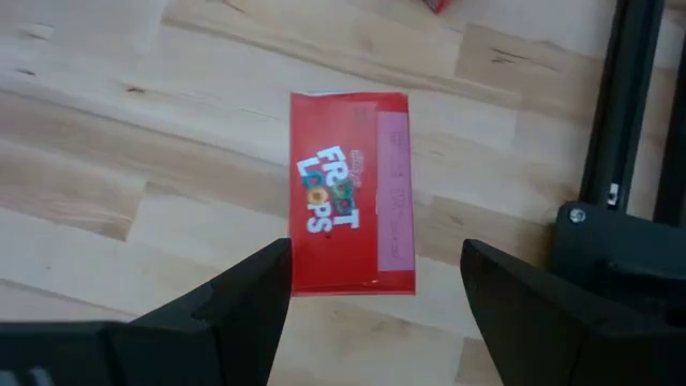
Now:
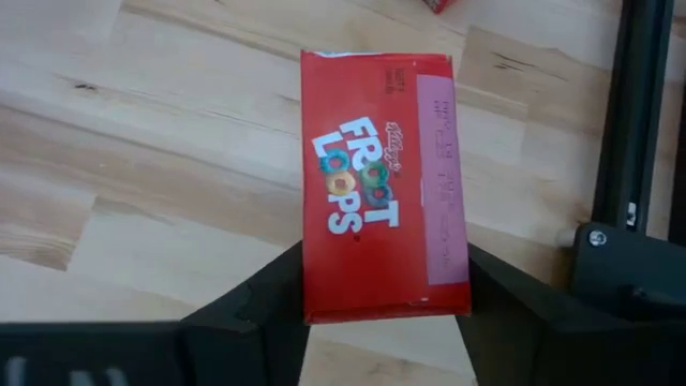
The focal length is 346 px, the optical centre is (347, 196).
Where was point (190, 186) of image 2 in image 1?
[222, 171]
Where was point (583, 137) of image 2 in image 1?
[573, 124]
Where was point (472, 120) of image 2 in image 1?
[466, 110]
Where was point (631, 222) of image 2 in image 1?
[613, 201]
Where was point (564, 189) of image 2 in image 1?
[552, 171]
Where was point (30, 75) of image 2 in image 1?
[94, 82]
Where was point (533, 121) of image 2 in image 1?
[524, 110]
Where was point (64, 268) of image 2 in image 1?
[124, 239]
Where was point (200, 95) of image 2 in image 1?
[229, 95]
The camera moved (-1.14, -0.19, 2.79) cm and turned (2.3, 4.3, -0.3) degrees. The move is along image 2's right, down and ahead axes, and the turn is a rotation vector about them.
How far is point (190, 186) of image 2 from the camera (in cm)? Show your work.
Same point in image 1: (222, 171)
Lens distortion: small
With the camera's turn undone = (222, 171) rotated by (-2.3, -4.3, 0.3) degrees = (192, 184)
Shift in x = 192 − 190 = 2 px, too small to triangulate
Depth ≈ 17.1 cm
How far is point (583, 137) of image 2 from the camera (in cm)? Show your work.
Same point in image 1: (573, 124)
Lens distortion: small
With the camera's turn undone = (573, 124) rotated by (-2.3, -4.3, 0.3) degrees = (536, 142)
Shift in x = 536 − 583 = -47 px
Pixels from centre = 536 − 347 = 189 px
Depth = (focal length × move right − pixels from centre × move ahead) ÷ shift = (346 × (-1.14) − 189 × 2.79) ÷ (-47) = (-394.44 − 527.31) ÷ (-47) = -921.75 ÷ (-47) = 19.6 cm
